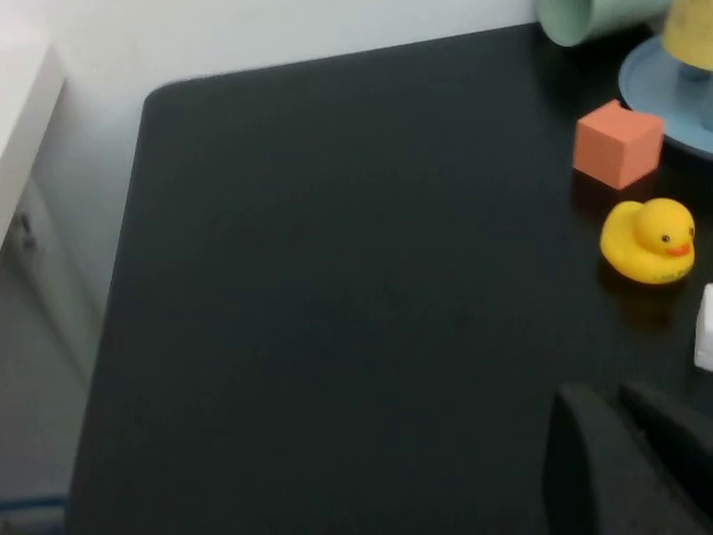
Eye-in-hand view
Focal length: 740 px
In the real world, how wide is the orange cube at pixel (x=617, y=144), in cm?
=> 6.2cm
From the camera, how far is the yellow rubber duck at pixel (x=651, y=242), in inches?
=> 16.4in
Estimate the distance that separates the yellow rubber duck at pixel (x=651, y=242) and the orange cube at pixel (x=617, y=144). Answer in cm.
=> 9.1cm
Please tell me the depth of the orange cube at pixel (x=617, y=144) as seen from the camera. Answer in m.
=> 0.483m
